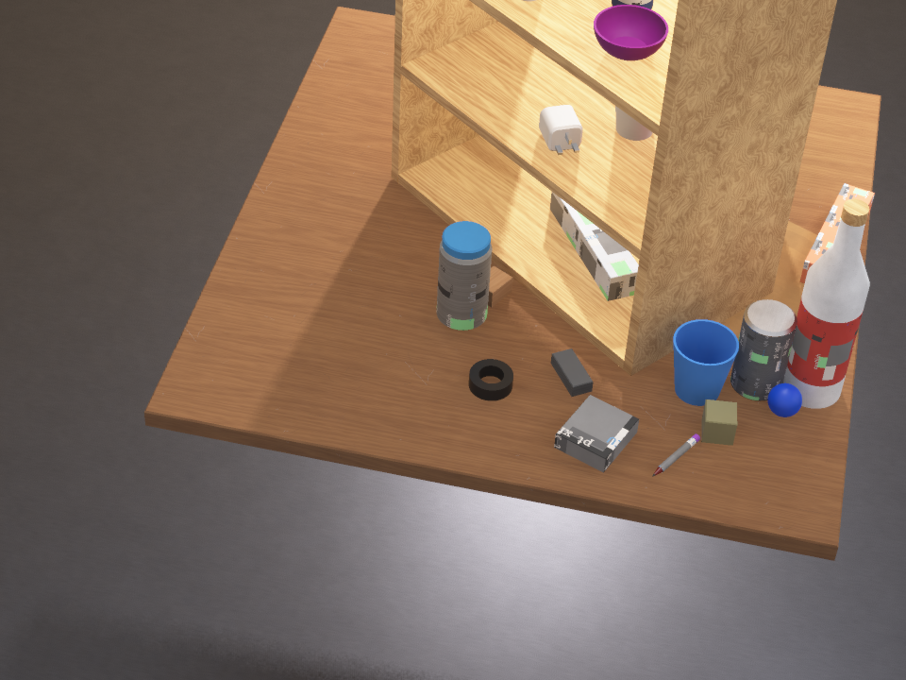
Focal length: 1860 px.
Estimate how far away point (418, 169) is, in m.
2.635
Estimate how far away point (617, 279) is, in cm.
243.1
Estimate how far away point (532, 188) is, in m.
2.615
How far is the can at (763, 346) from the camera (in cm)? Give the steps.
Real span ≈ 13.3 cm
Endpoints: (752, 400), (774, 300)
Apparent span = √((774 − 752)² + (400 − 300)²) = 102 px
Distance = focal length × real span / apparent span = 1860 × 13.3 / 102 = 242.5 cm
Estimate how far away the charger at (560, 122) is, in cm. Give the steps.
Real span ≈ 5.7 cm
Endpoints: (558, 105), (563, 149)
Apparent span = √((563 − 558)² + (149 − 105)²) = 44 px
Distance = focal length × real span / apparent span = 1860 × 5.7 / 44 = 241.0 cm
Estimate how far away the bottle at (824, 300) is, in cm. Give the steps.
Real span ≈ 7.4 cm
Endpoints: (801, 295), (862, 310)
Apparent span = √((862 − 801)² + (310 − 295)²) = 63 px
Distance = focal length × real span / apparent span = 1860 × 7.4 / 63 = 218.5 cm
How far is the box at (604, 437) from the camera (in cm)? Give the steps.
Real span ≈ 7.6 cm
Endpoints: (569, 419), (624, 447)
Apparent span = √((624 − 569)² + (447 − 419)²) = 62 px
Distance = focal length × real span / apparent span = 1860 × 7.6 / 62 = 228.0 cm
